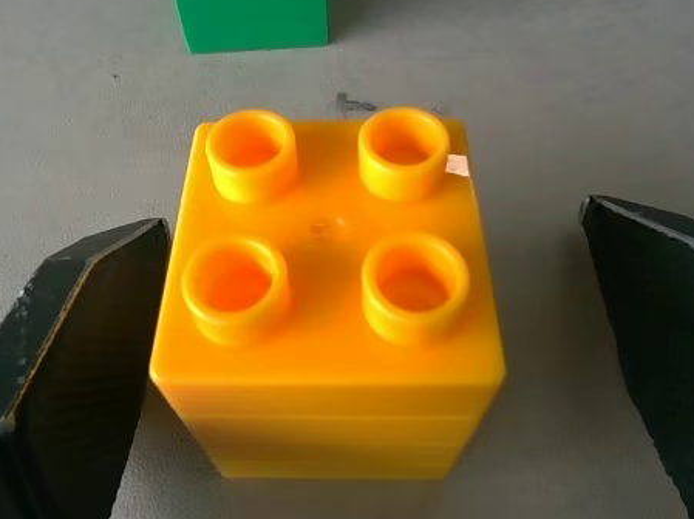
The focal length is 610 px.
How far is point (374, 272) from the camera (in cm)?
6.0
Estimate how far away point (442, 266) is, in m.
0.06
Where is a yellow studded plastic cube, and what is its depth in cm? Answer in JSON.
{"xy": [328, 345], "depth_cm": 6.1}
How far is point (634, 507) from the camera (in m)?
0.07
